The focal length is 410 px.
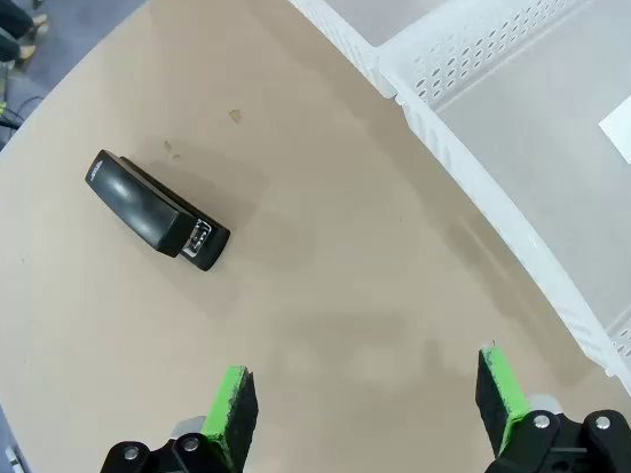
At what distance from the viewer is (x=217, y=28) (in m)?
0.315

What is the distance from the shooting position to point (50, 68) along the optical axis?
5.540ft

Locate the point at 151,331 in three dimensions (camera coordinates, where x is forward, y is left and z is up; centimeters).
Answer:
(28.4, 12.2, -6.9)

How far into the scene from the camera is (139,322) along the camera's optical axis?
0.288 metres

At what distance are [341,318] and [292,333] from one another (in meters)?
0.034

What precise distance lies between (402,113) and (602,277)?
0.563 feet

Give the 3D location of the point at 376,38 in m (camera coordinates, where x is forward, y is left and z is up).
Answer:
(0.277, -0.043, 0.146)

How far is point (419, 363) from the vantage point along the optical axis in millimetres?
238

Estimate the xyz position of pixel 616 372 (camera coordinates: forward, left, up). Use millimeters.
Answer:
(152, -142, -64)

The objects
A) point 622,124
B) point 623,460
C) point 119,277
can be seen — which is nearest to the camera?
point 623,460

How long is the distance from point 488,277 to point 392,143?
107 millimetres

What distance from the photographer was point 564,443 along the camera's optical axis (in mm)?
86

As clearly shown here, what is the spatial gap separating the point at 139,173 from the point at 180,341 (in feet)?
0.415

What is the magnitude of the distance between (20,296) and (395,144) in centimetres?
36.2

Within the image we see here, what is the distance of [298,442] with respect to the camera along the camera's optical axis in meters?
0.247

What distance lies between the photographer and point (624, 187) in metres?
0.219

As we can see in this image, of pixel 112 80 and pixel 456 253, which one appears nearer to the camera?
pixel 456 253

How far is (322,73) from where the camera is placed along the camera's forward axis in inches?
11.19

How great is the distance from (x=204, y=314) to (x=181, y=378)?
0.051 metres

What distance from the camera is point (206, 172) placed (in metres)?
0.293

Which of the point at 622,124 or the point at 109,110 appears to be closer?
the point at 622,124

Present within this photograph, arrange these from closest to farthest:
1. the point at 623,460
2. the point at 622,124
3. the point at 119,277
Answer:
the point at 623,460, the point at 622,124, the point at 119,277

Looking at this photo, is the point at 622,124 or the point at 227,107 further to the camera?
the point at 227,107
